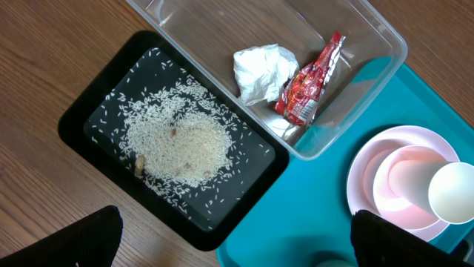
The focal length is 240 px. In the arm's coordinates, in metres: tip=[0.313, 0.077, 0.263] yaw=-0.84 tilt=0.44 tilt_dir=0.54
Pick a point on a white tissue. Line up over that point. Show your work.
White tissue: at (259, 70)
Going straight down, the gripper lands at: (222, 152)
Offset right in the picture: about 0.047 m
Offset up in the picture: about 0.111 m
Picture right, in the arm's axes = (cos(yaw), sin(yaw)) = (cos(-0.84), sin(-0.84)) = (0.667, -0.745)
Picture up, in the arm's axes = (-sin(yaw), cos(yaw)) = (0.745, 0.667)
Move = offset right * picture right + offset up * picture up = 0.047 * (0.667, -0.745) + 0.111 * (0.745, 0.667) = (0.114, 0.039) m
Goal = tip + move = (0.313, 0.077) + (0.114, 0.039) = (0.427, 0.116) m
Distance to move = sqrt(0.114^2 + 0.039^2) = 0.120 m
Lined up before the move (within 0.02 m)? 0.120 >= 0.02, so no
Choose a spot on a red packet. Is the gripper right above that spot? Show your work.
Red packet: at (311, 82)
Going straight down, the gripper lands at: (222, 152)
Offset right in the picture: about 0.117 m
Offset up in the picture: about 0.097 m
Picture right, in the arm's axes = (cos(yaw), sin(yaw)) = (cos(-0.84), sin(-0.84)) = (0.667, -0.745)
Picture up, in the arm's axes = (-sin(yaw), cos(yaw)) = (0.745, 0.667)
Move = offset right * picture right + offset up * picture up = 0.117 * (0.667, -0.745) + 0.097 * (0.745, 0.667) = (0.150, -0.022) m
Goal = tip + move = (0.313, 0.077) + (0.150, -0.022) = (0.463, 0.055) m
Distance to move = sqrt(0.150^2 + (-0.022)^2) = 0.152 m
Lined up (within 0.02 m)? 0.152 >= 0.02, so no
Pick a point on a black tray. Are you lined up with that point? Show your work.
Black tray: at (82, 111)
Going straight down, the gripper lands at: (222, 152)
Offset right in the picture: about -0.193 m
Offset up in the picture: about 0.057 m
Picture right, in the arm's axes = (cos(yaw), sin(yaw)) = (cos(-0.84), sin(-0.84)) = (0.667, -0.745)
Picture up, in the arm's axes = (-sin(yaw), cos(yaw)) = (0.745, 0.667)
Move = offset right * picture right + offset up * picture up = -0.193 * (0.667, -0.745) + 0.057 * (0.745, 0.667) = (-0.086, 0.182) m
Goal = tip + move = (0.313, 0.077) + (-0.086, 0.182) = (0.227, 0.259) m
Distance to move = sqrt((-0.086)^2 + 0.182^2) = 0.201 m
Lined up (within 0.02 m)? 0.201 >= 0.02, so no
